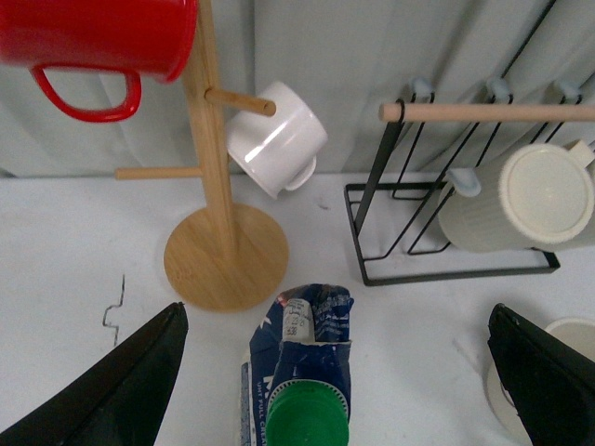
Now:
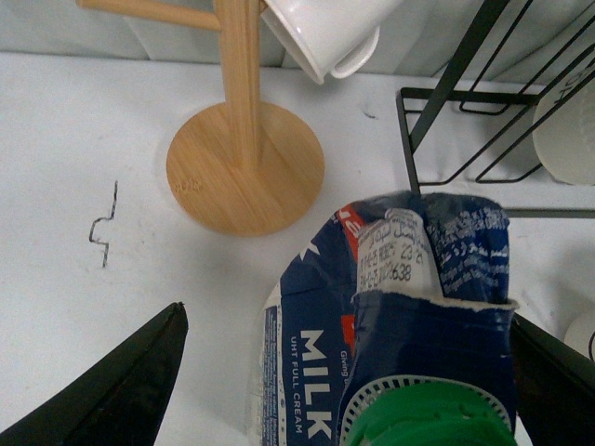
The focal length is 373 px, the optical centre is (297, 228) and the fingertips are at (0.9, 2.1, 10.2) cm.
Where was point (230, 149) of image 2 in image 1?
[213, 244]
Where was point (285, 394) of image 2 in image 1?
[255, 423]
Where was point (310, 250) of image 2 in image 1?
[266, 321]
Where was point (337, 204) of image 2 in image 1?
[298, 281]
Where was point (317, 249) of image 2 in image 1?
[270, 320]
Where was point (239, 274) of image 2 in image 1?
[222, 342]
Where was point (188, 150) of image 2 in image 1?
[180, 246]
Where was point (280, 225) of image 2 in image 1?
[254, 301]
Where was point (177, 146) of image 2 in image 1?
[172, 244]
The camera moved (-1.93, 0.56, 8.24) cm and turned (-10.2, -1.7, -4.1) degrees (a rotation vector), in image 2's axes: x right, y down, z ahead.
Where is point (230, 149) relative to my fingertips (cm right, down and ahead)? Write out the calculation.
Same point in image 1: (213, 244)
Lens distortion: small
Corrected for the turn = (213, 244) rotated by (10.2, 1.7, 4.1) degrees = (225, 172)
Shift in y = 172 - 149 = 23 px
Pixels from centre = 172 - 228 = -56 px
Depth = (focal length * move down - pixels from centre * move ahead) / shift = (373 * 0.56 - (-56) * 8.24) / 23 = (208.88 - (-461.44)) / 23 = 670.32 / 23 = 29.1 cm
Right of the camera = (x - centre x) * depth / focal length = (230 - 297) * 29.1 / 373 = -5.2 cm
Down from the camera = (y - centre y) * depth / focal length = (149 - 228) * 29.1 / 373 = -6.2 cm
Offset = (right, down, depth) - fingertips = (-5.2, -6.2, 29.1) - (0.9, 2.1, 10.2) = (-6.1, -8.3, 18.9) cm
Between the fingers? no
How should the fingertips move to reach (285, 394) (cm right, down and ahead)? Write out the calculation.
Same point in image 1: (255, 423)
Lens distortion: small
Corrected for the turn = (255, 423) rotated by (10.2, 1.7, 4.1) degrees = (258, 342)
Shift in y = 342 - 394 = -52 px
Pixels from centre = 342 - 228 = 114 px
Depth = (focal length * move down - pixels from centre * move ahead) / shift = (373 * 0.56 - 114 * 8.24) / (-52) = (208.88 - 939.36) / (-52) = -730.48 / (-52) = 14.0 cm
Right of the camera = (x - centre x) * depth / focal length = (285 - 297) * 14.0 / 373 = -0.5 cm
Down from the camera = (y - centre y) * depth / focal length = (394 - 228) * 14.0 / 373 = 6.2 cm
Offset = (right, down, depth) - fingertips = (-0.5, 6.2, 14.0) - (0.9, 2.1, 10.2) = (-1.4, 4.1, 3.8) cm
Between the fingers? no
